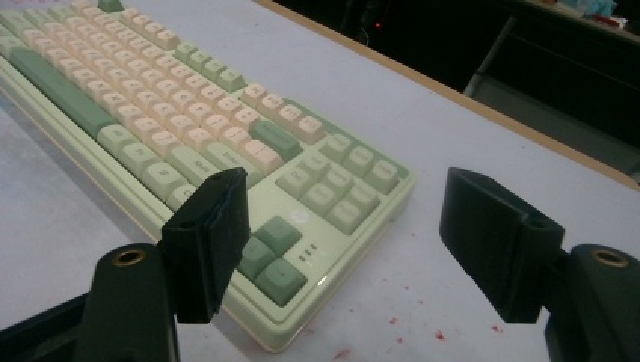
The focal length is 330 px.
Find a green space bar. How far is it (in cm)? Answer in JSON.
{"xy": [65, 94], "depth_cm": 22.0}
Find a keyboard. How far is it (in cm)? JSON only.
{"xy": [156, 116], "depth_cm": 22.6}
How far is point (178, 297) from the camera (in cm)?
7.1
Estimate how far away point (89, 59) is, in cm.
25.5
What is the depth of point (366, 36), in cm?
188.1
